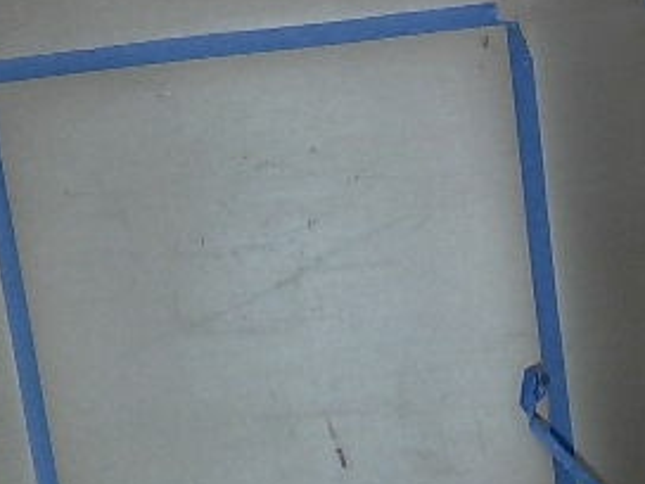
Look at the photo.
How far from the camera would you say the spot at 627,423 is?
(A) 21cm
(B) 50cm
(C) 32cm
(B)
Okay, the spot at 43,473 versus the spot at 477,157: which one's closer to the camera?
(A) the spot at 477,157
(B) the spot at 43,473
(A)
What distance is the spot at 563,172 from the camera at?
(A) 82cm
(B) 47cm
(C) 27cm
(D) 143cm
(B)
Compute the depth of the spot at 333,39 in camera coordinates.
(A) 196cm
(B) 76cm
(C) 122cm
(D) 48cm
(D)
